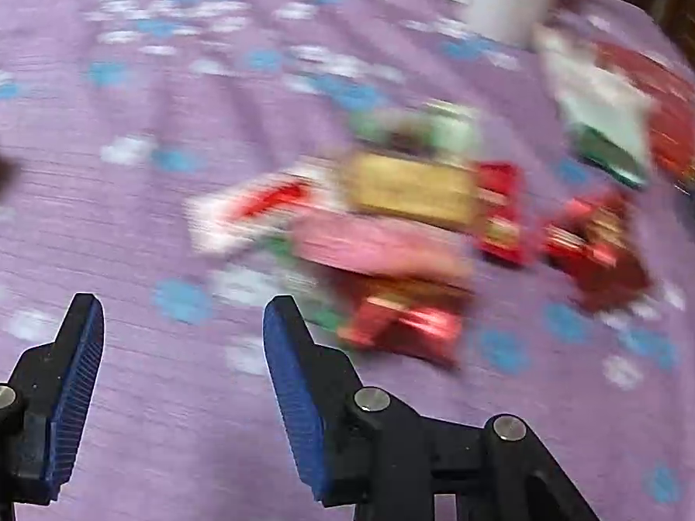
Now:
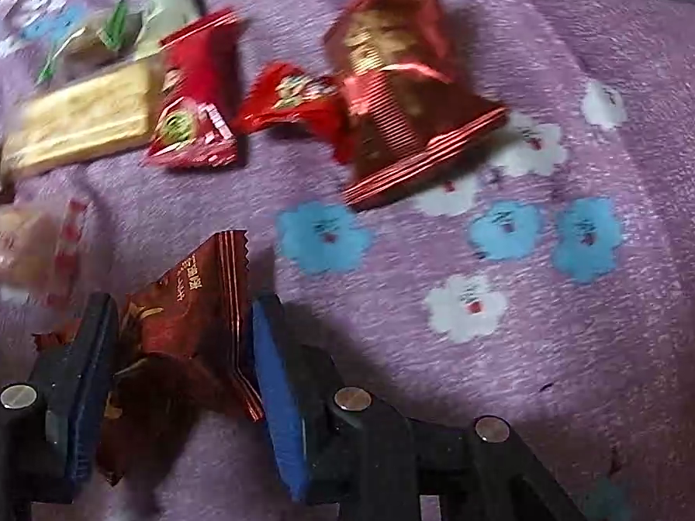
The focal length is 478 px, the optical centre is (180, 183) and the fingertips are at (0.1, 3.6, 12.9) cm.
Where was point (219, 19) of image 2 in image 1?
[516, 170]
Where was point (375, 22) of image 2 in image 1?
[610, 219]
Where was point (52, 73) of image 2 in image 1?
[368, 137]
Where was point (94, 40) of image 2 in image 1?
[413, 132]
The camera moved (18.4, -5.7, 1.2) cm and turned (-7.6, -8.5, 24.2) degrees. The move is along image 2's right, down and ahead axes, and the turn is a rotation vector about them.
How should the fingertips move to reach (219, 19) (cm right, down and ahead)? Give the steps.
In image 1: (516, 170)
Lens distortion: too large to triangulate
Depth ≈ 18.0 cm
Right of the camera ≈ 1.5 cm
Down from the camera ≈ -6.5 cm
Offset = (right, down, depth) - fingertips = (1.5, -6.5, 18.0) - (0.1, 3.6, 12.9) = (1.4, -10.1, 5.1) cm
Between the fingers? no
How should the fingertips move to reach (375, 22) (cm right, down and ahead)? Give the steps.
In image 1: (610, 219)
Lens distortion: too large to triangulate
Depth ≈ 12.4 cm
Right of the camera ≈ 5.6 cm
Down from the camera ≈ -4.6 cm
Offset = (right, down, depth) - fingertips = (5.6, -4.6, 12.4) - (0.1, 3.6, 12.9) = (5.5, -8.2, -0.5) cm
Between the fingers? no
